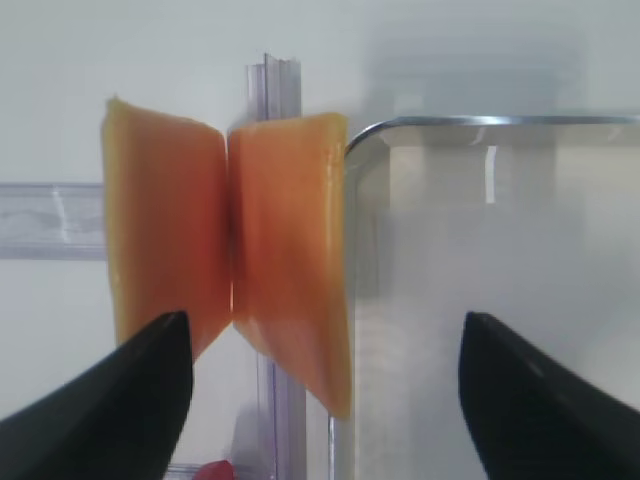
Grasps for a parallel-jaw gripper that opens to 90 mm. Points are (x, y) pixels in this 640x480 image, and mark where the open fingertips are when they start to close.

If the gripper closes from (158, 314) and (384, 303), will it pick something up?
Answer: Yes

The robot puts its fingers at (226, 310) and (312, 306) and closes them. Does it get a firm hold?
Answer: No

